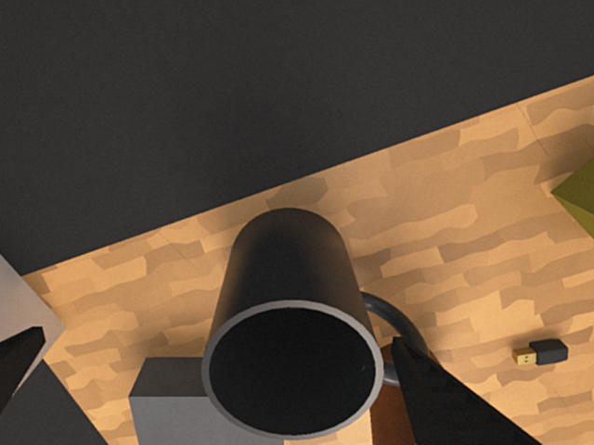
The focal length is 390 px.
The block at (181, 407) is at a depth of 0.243 m.
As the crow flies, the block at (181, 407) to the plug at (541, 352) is 0.234 m.
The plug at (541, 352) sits 0.264 m from the camera.
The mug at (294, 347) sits 0.221 m from the camera.
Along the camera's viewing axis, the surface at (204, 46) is 0.195 m out.
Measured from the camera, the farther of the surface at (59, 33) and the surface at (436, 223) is the surface at (436, 223).
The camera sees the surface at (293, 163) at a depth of 0.220 m.
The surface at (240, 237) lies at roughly 0.220 m from the camera.
